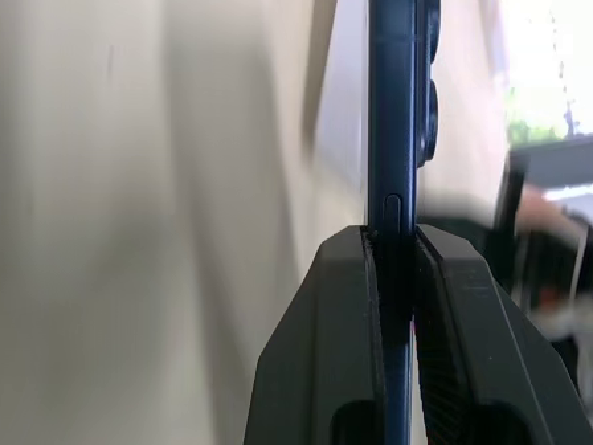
- viewer distance to the spot at (438, 1): 4 inches
- the spot at (139, 277) camera range: 5 inches
- d(the spot at (429, 56), the spot at (282, 61)): 5 inches
- 3D dist the spot at (438, 1) to the spot at (139, 277): 4 inches
